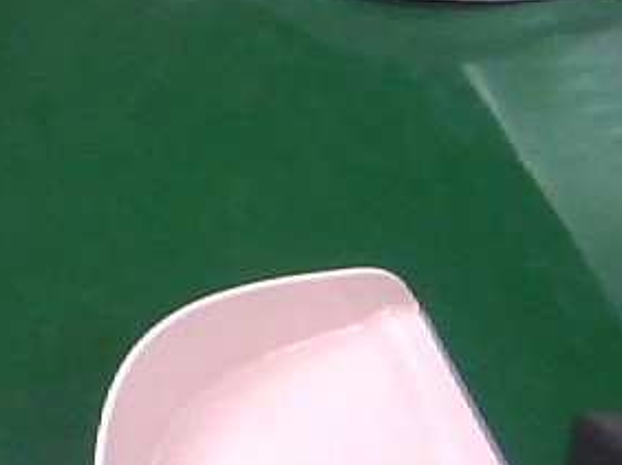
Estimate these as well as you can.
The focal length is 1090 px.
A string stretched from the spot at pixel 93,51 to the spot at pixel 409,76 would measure 17.5 centimeters.
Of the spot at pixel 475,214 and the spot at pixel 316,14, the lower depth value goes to the spot at pixel 475,214.
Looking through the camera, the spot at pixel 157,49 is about 60.5 centimeters away.
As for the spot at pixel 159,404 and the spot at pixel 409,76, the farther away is the spot at pixel 409,76.
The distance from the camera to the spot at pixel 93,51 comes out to 60.0 centimeters.
